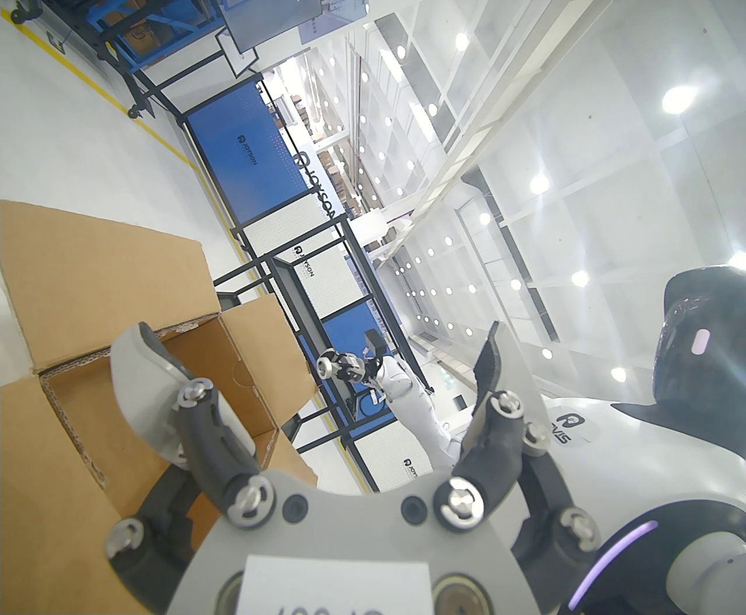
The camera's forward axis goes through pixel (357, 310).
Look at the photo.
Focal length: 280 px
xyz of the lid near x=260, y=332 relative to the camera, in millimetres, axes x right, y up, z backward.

[-178, -37, -514]

